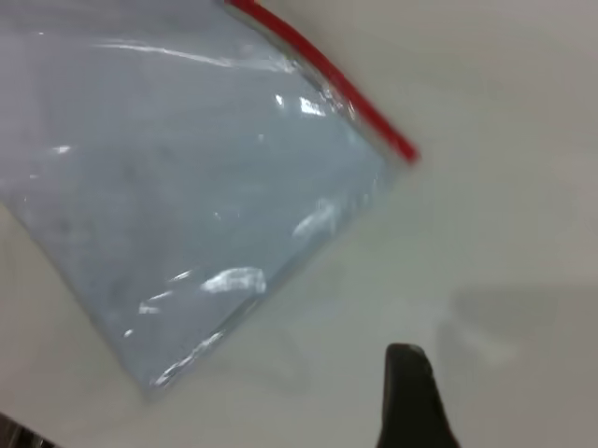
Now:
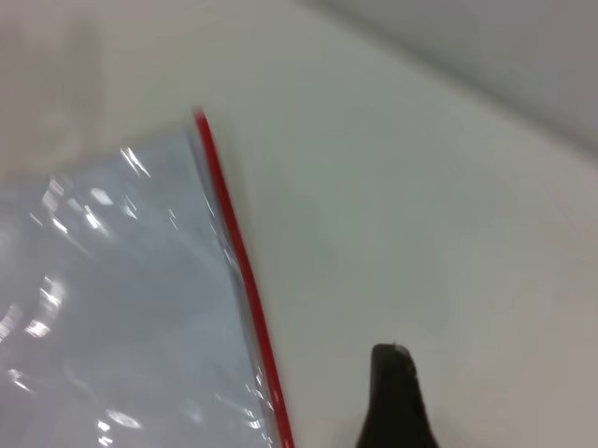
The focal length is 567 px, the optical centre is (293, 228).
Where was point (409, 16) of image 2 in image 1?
out of view
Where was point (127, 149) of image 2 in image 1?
out of view
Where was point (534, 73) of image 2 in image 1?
out of view
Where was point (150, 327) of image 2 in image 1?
[213, 114]
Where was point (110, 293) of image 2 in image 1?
[162, 90]
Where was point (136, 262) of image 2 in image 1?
[180, 50]
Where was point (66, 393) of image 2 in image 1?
[147, 201]
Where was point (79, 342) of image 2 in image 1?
[145, 148]
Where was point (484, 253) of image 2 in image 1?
out of view
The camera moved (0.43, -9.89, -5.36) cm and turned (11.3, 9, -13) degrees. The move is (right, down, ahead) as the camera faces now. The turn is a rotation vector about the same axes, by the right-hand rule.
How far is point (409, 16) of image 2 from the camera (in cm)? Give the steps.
In image 1: out of view, so can't triangulate
Estimated depth ≈ 52.2 cm
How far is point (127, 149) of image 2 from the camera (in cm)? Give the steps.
In image 1: out of view, so can't triangulate
Estimated depth ≈ 50.1 cm
